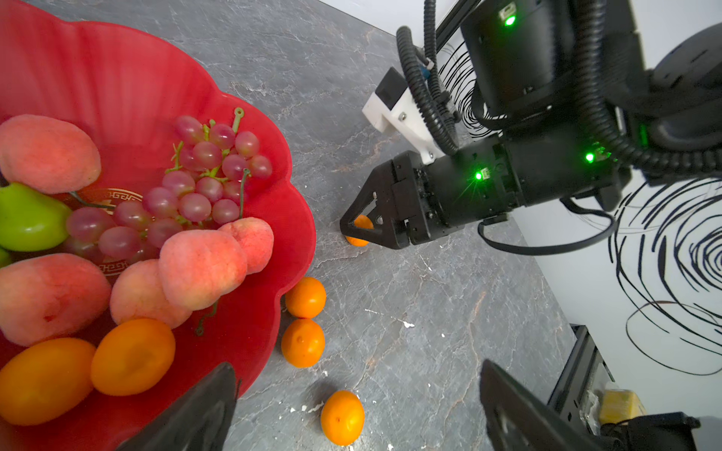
Query: From the wrist camera's view, on which side of the gripper, right or left, could another object sit while sharing the orange ball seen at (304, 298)'s side?
Result: left
Query: Would a gripper nudging the red scalloped fruit bowl seen at (99, 76) straight to the image's closest side edge push it right or left?
Result: left
